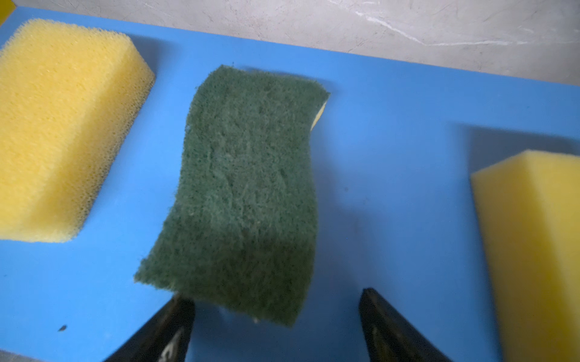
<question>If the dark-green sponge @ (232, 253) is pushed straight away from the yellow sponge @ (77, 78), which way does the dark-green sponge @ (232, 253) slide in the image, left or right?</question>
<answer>right</answer>
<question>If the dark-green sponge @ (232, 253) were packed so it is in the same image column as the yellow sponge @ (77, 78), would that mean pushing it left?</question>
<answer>yes</answer>
